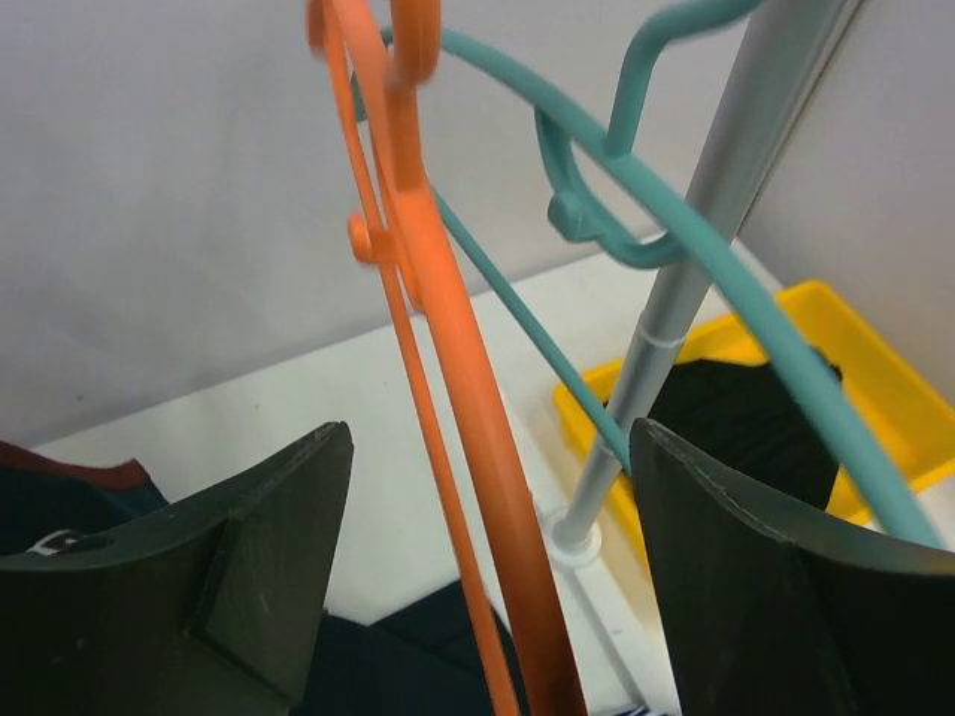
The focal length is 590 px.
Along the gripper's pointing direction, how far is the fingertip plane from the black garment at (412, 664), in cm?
~3 cm
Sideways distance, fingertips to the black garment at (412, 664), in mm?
left 61 mm
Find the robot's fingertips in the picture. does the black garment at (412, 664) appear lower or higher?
lower
